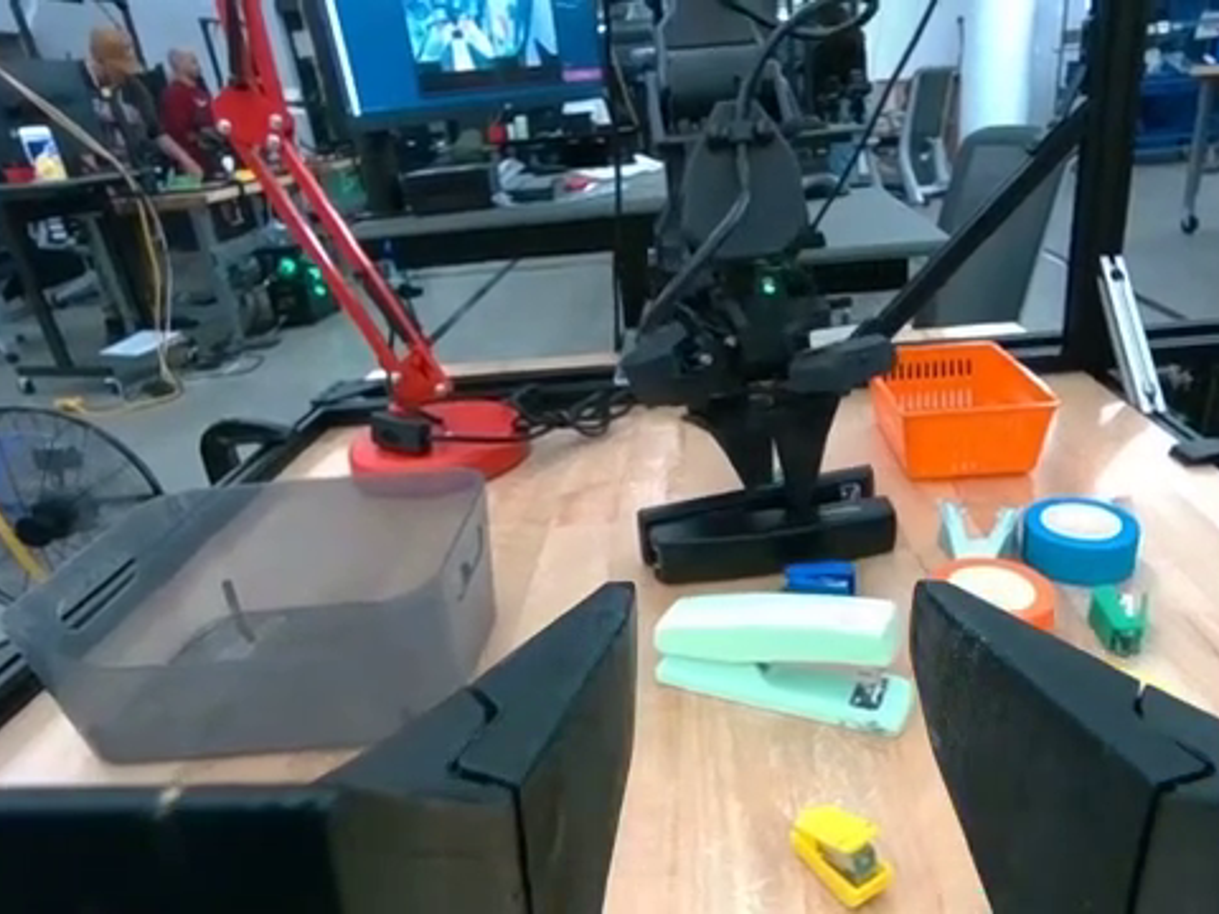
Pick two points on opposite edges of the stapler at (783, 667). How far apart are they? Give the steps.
True size: about 5.5 cm
Endpoints: (776, 709), (797, 594)
Size in pixels = sqrt((797 - 776)^2 + (709 - 594)^2) = 117 px
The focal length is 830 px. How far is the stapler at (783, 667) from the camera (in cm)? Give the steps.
Depth = focal length * true size / size in pixels = 830 * 5.5 / 117 = 39.0 cm
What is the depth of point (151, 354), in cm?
378.3
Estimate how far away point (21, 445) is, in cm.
187.3
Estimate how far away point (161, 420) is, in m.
3.424
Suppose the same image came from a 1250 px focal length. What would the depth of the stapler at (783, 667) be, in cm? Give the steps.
Depth = focal length * true size / size in pixels = 1250 * 5.5 / 117 = 58.8 cm
